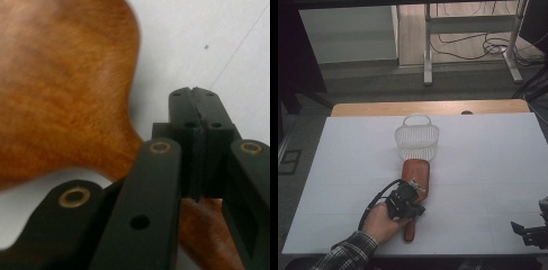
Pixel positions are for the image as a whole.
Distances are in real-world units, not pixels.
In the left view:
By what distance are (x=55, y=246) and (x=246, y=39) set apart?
12.3cm

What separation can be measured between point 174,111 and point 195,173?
2.4cm

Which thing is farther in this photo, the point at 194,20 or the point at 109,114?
the point at 194,20

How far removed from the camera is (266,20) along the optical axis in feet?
0.407

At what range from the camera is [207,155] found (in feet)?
0.274

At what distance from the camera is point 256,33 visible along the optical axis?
0.123m

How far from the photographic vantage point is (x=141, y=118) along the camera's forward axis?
11.5cm

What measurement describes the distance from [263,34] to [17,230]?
0.477ft

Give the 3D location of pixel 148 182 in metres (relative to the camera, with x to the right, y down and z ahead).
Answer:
(0.004, 0.012, 0.066)

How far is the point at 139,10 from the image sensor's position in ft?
0.398

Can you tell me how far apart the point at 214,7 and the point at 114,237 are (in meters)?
0.120

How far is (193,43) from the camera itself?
0.121 meters

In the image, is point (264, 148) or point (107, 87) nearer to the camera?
point (264, 148)

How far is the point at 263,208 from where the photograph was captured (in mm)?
56

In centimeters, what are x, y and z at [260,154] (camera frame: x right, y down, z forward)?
(3.8, 0.6, 7.3)

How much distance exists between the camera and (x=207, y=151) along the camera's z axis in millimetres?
83
